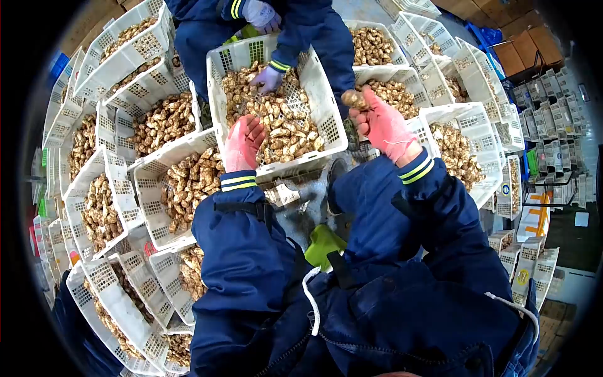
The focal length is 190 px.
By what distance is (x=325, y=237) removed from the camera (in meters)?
0.73

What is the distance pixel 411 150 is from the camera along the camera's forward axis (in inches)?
11.40

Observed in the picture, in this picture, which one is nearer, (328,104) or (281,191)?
(328,104)

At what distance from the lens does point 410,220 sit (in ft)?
1.17

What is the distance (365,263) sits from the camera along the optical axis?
1.383ft

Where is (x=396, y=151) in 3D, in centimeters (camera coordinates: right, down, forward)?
(13.4, -6.1, 29.8)

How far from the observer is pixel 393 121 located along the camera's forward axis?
0.29 metres

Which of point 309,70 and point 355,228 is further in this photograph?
point 309,70

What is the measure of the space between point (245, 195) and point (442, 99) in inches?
38.46

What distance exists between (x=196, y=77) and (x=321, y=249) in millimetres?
809

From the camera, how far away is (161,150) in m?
0.55

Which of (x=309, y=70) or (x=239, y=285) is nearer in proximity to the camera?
(x=239, y=285)

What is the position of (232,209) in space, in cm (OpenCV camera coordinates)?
(-13.7, 3.5, 29.8)

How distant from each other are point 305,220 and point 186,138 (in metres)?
0.60

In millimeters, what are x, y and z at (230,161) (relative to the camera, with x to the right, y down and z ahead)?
(-150, -47, 316)

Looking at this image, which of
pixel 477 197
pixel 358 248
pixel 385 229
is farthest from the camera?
pixel 477 197

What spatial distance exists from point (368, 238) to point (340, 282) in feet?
0.51

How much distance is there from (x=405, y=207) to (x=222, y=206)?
0.34 metres

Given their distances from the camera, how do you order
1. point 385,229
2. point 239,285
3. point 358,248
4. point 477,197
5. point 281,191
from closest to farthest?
point 239,285, point 385,229, point 358,248, point 477,197, point 281,191

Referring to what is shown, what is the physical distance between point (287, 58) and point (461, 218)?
24.21 inches

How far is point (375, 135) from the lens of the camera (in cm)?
33.3

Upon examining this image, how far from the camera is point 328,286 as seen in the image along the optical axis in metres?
0.39

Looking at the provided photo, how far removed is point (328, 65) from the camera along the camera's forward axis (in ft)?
1.88
